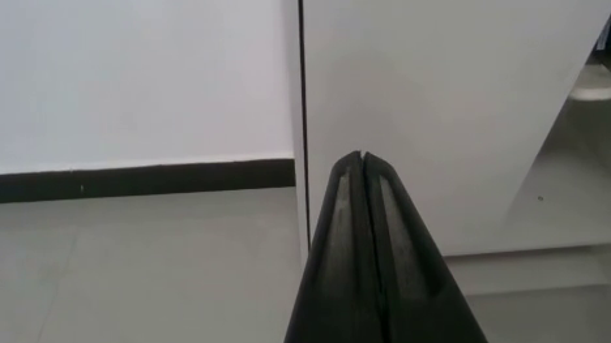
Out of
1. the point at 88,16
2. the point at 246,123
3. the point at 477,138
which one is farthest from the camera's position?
the point at 246,123

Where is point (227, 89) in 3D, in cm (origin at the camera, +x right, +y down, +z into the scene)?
(-10.7, -11.3, 59.8)

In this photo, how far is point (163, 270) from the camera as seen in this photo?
0.629 meters

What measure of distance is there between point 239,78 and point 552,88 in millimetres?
392

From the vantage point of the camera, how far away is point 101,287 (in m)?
0.617

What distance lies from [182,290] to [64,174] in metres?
0.267

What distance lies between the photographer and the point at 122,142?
2.134 feet

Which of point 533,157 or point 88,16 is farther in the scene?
point 88,16

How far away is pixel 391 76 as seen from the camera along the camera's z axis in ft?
1.010

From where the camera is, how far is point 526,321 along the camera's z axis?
22.31 inches

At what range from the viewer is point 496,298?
0.591m

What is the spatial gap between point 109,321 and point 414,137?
49.0 centimetres

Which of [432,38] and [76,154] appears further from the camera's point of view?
[76,154]

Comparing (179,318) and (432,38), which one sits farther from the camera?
(179,318)

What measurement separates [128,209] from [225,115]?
0.231 meters

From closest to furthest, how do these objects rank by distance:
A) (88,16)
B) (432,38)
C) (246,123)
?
(432,38) < (88,16) < (246,123)

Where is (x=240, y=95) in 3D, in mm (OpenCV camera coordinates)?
(-90, -106, 605)

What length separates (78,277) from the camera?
628mm

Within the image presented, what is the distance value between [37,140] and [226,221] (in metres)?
0.299

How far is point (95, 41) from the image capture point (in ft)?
1.784

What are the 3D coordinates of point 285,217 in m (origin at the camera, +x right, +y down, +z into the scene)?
(-0.032, 0.073, 0.679)

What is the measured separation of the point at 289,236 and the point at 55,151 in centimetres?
37.4

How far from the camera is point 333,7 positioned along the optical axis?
0.269 m
